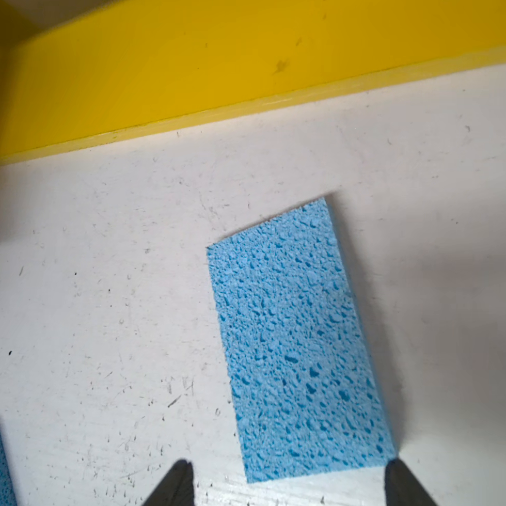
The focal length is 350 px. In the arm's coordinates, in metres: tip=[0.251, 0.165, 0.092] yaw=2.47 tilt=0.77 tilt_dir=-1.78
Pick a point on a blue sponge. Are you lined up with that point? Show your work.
Blue sponge: at (306, 397)
Going straight down, the gripper lands at: (348, 428)
Error right in the image ≈ -0.019 m
Error up in the image ≈ 0.011 m
Image right, in the arm's axes = (cos(yaw), sin(yaw)) = (cos(2.47), sin(2.47)) = (-0.783, 0.622)
Image up, in the arm's axes = (-sin(yaw), cos(yaw)) = (-0.622, -0.783)
Move = error right · image right + error up · image up = -0.019 · (-0.783, 0.622) + 0.011 · (-0.622, -0.783) = (0.008, -0.020) m
Goal = tip + move = (0.251, 0.165) + (0.008, -0.020) = (0.259, 0.145) m
Length of the move = √(0.008² + (-0.020)²) = 0.022 m
Lined up (within 0.02 m)? 0.022 ≥ 0.02, so no
